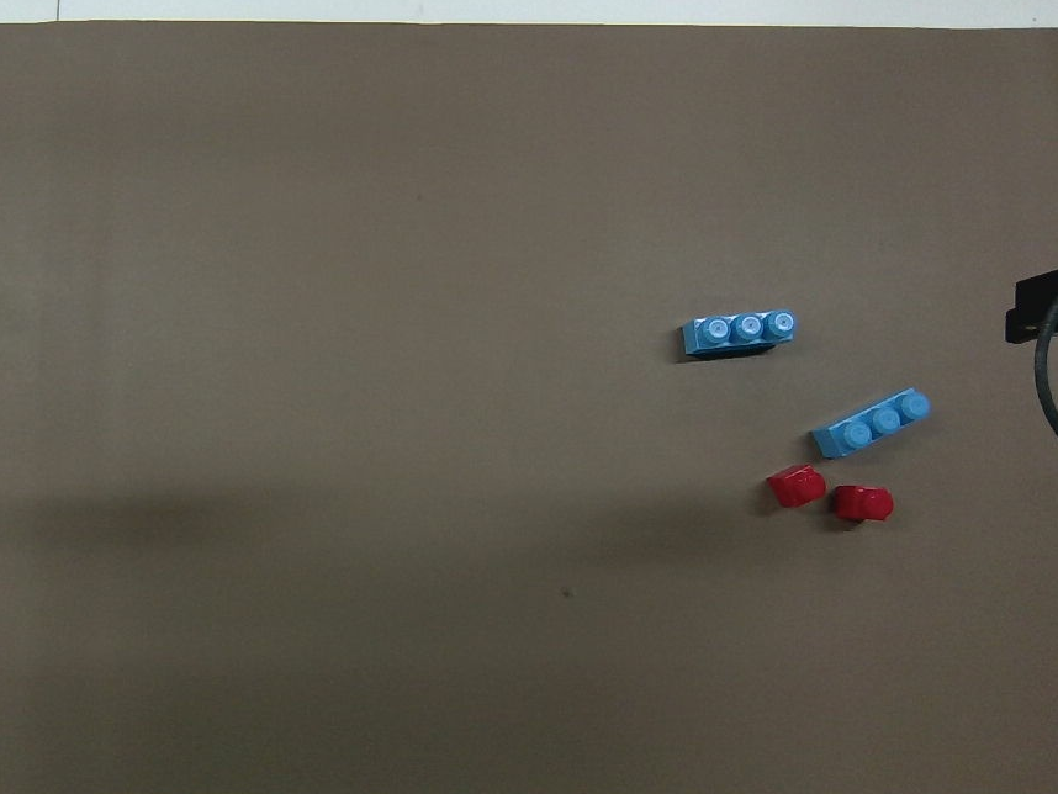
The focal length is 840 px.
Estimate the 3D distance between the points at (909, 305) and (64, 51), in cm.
91.7
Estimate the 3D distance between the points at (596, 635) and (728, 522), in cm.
17.4
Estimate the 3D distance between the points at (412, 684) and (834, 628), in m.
0.418
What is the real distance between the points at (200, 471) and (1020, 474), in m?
0.820
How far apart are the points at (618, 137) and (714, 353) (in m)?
0.246
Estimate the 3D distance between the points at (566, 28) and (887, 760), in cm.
79.9
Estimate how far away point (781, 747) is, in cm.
81.4
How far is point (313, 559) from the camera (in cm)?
84.1
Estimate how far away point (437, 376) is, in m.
0.861
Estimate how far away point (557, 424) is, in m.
0.854
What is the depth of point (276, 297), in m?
0.871
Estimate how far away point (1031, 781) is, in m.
0.813
